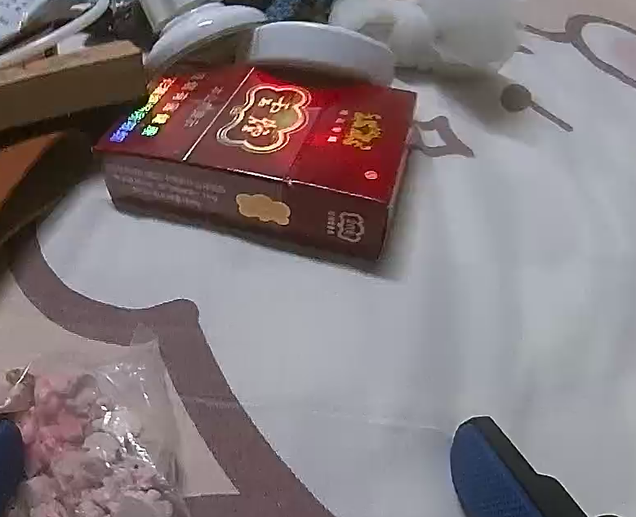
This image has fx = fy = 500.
### Estimate how far from the lens the flat dark red printed carton seen at x=260, y=159 is. Report lengths in mm. Number only.
130

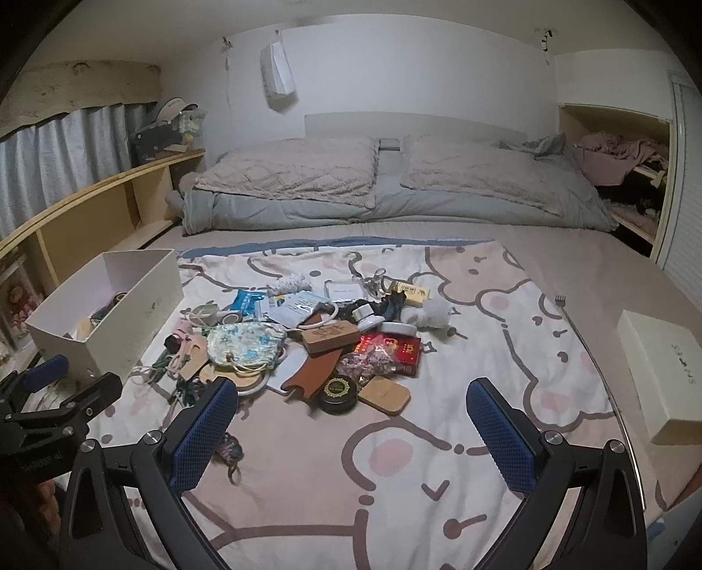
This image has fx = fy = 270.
### Estimate how far from the lens the round black tin seen at x=337, y=395 is. Report lengths in mm. Number only.
298

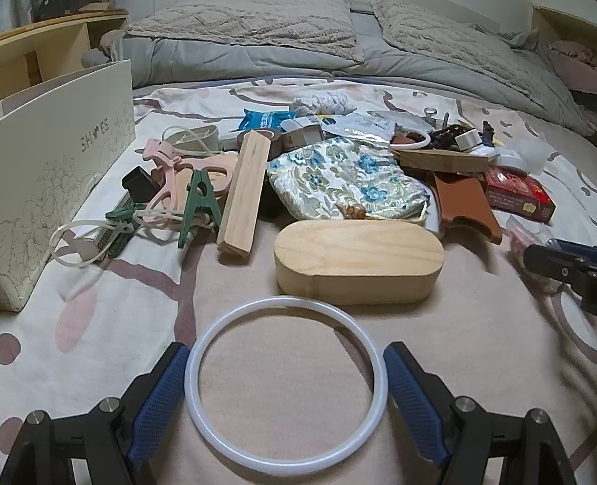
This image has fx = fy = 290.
### Estimate how far from the lens the green clip seen at x=199, y=203 is. Report lengths in mm. Number only.
162

